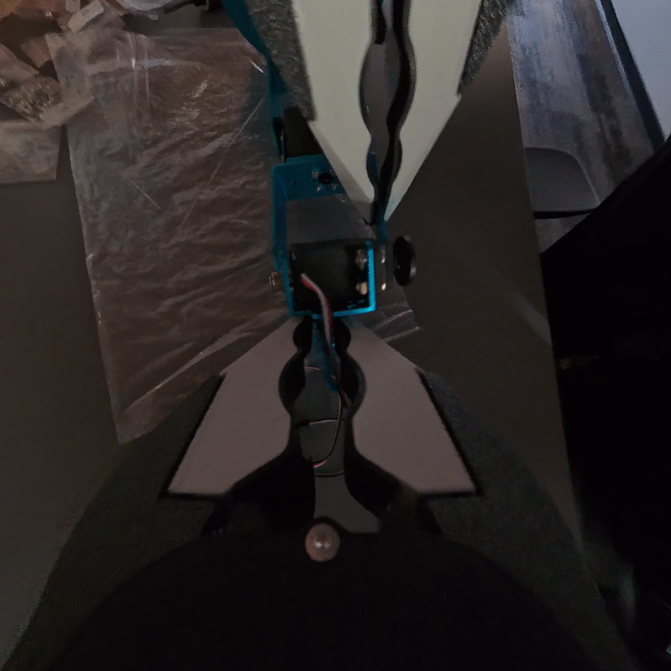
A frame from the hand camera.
- Camera-to-black servo at column 325, row 272 range?
1) 3.6 cm 2) 11.9 cm 3) 8.0 cm 4) 5.4 cm
- 2) 11.9 cm
- What's the range from the camera to the chair at column 556, row 181?
1) 37.4 cm 2) 17.5 cm
- 1) 37.4 cm
- I need the actual distance from the blue metal bracket at column 281, row 213 to the chair at column 556, row 181, not the on-screen one.
1) 69.0 cm 2) 36.8 cm
- 2) 36.8 cm
- For this image, determine the depth of the spot at column 412, row 400.
1) 8.5 cm 2) 4.2 cm 3) 2.1 cm
- 1) 8.5 cm
- Determine whether the spot at column 292, row 90 or the blue metal bracket at column 281, row 213 is closer to the camera.
1) the spot at column 292, row 90 2) the blue metal bracket at column 281, row 213
- 1) the spot at column 292, row 90
- Which one is closer up, the spot at column 357, row 535 or the dark table at column 18, row 332?
1) the dark table at column 18, row 332 2) the spot at column 357, row 535
- 2) the spot at column 357, row 535
- I need the depth offset of the spot at column 30, row 561 relative to the spot at column 522, row 496, please.
1) 3.5 cm 2) 1.0 cm 3) 6.7 cm 4) 1.9 cm
- 3) 6.7 cm
